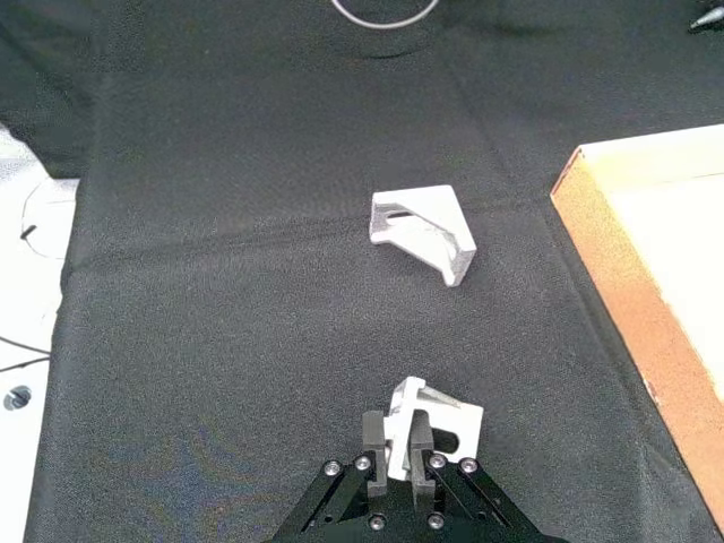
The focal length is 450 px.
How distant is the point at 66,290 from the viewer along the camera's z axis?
0.736 feet

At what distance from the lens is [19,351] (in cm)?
99.1

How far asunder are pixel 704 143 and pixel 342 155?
20.1 centimetres

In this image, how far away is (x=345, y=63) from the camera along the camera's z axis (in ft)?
1.022

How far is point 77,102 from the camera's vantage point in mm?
999

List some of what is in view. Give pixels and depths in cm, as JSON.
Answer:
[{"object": "box wall", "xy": [617, 273], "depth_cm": 21.5}, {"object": "bracket", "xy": [421, 230], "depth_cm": 23.1}]

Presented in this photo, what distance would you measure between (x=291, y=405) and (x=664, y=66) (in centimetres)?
35.6

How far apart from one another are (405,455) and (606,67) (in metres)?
0.320

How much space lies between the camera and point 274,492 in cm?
18.3

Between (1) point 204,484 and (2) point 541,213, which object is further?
(2) point 541,213

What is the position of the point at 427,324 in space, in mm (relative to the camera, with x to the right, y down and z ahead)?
(32, 25, 220)

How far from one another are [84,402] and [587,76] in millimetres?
368

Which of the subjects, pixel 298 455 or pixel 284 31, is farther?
pixel 284 31

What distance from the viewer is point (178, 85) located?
0.295 metres

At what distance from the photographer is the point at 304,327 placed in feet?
0.713

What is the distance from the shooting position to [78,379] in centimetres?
20.2

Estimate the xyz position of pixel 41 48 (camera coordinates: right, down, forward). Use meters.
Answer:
(-0.634, -0.446, 0.876)

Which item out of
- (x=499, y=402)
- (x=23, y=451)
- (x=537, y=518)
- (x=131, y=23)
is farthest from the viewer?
(x=23, y=451)
